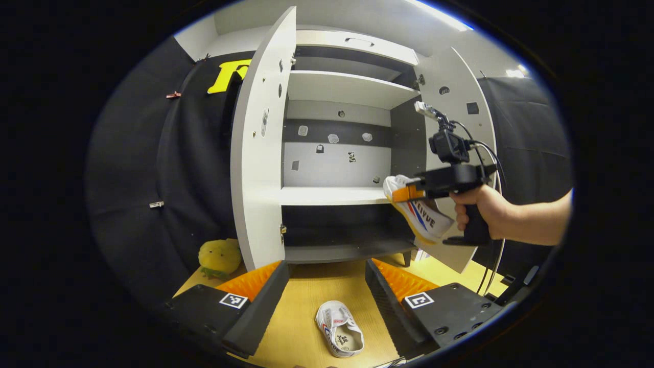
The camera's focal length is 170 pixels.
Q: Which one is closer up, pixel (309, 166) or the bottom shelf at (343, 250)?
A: bottom shelf at (343, 250)
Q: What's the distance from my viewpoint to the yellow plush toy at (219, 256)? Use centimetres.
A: 43.4
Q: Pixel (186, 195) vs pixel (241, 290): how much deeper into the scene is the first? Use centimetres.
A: 56.3
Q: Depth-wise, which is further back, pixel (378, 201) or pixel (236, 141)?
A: pixel (378, 201)
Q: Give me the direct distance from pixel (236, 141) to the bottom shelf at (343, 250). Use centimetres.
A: 47.3
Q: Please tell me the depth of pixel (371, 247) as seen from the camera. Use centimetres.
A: 50.3
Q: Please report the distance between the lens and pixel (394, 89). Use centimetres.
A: 44.7
